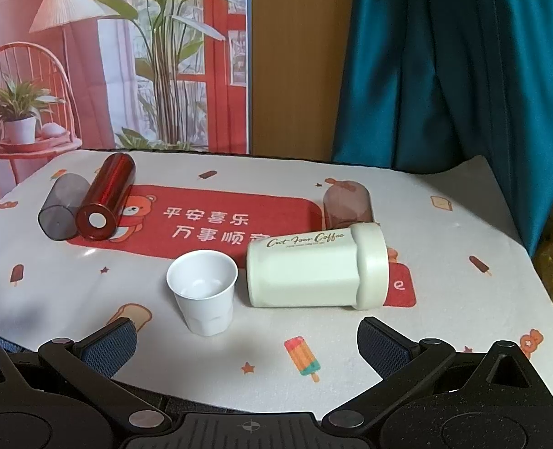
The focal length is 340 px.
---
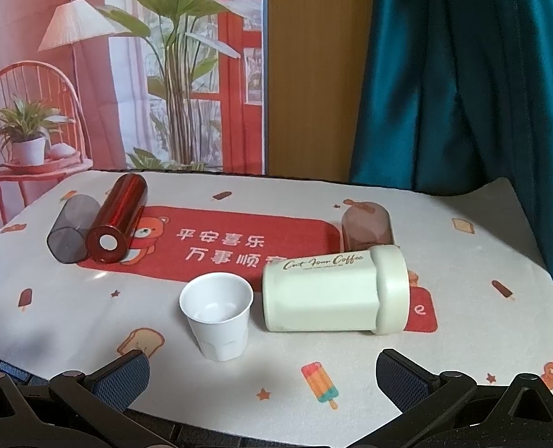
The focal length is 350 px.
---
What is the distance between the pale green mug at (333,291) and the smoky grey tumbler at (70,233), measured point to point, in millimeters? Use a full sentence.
The segment joining the pale green mug at (333,291) and the smoky grey tumbler at (70,233) has a length of 349 mm.
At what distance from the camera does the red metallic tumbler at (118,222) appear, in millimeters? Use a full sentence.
The distance between the camera and the red metallic tumbler at (118,222) comes out to 434 mm.
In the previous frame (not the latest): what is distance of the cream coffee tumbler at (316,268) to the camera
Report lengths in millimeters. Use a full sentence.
Along the camera's viewing axis, the cream coffee tumbler at (316,268) is 314 mm out.
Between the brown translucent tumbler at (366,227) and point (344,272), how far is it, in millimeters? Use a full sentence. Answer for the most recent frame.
The estimated distance from the brown translucent tumbler at (366,227) to point (344,272) is 141 mm.
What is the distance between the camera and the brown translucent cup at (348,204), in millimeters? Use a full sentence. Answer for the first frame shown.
The camera depth at the brown translucent cup at (348,204) is 440 mm.
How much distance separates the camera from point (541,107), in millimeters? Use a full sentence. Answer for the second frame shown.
The image puts point (541,107) at a depth of 341 mm.
